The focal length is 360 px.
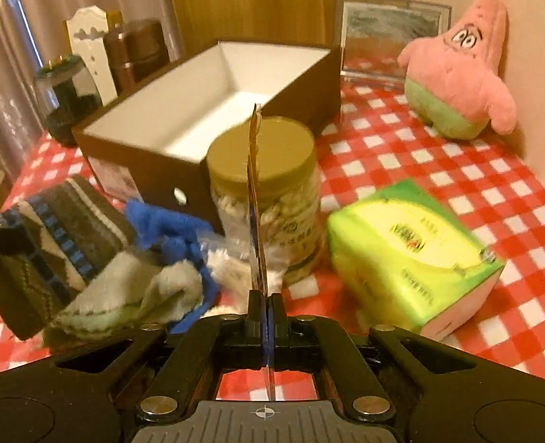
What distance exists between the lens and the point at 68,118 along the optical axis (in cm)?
58.0

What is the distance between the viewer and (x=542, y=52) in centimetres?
34.4

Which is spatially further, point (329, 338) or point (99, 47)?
point (99, 47)

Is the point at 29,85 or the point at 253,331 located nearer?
the point at 253,331

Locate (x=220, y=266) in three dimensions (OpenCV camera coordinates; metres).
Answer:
(-0.048, 0.042, 0.334)

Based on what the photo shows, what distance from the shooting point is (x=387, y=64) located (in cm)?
60.2

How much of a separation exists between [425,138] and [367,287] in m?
0.32

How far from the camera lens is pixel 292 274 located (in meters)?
0.35

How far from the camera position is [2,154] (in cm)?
157.5

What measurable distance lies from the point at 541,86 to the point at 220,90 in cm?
55.8

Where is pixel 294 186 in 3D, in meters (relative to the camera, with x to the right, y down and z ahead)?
(0.017, -0.027, 0.285)

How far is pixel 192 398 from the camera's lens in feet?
0.20

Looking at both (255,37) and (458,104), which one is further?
(255,37)

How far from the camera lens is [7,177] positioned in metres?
1.63

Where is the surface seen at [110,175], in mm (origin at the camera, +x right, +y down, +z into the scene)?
(-212, -60, 441)

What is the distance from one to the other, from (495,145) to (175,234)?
48.1 cm

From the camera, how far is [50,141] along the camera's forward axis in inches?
25.58

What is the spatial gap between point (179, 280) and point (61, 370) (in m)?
0.27

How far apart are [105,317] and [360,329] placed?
234 millimetres

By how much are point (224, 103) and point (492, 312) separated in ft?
1.84

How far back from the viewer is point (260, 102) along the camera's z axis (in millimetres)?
634

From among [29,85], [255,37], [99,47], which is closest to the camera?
[255,37]

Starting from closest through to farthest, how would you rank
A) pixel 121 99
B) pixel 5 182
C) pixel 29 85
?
pixel 121 99
pixel 29 85
pixel 5 182
